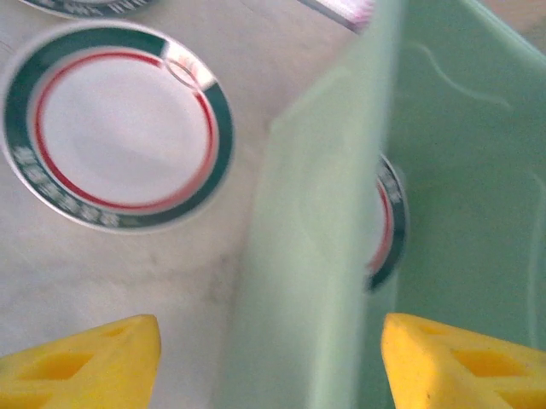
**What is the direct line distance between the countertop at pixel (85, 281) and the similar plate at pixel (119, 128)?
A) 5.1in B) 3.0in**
A

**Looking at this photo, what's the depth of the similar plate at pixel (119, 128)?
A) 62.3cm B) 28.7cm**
B

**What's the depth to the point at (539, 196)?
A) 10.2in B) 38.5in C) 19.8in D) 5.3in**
A

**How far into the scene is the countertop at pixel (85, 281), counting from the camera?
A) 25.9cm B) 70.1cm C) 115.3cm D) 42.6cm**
A

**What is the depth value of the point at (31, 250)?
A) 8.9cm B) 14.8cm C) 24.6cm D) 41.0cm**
C

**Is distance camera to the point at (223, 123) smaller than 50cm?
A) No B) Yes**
B

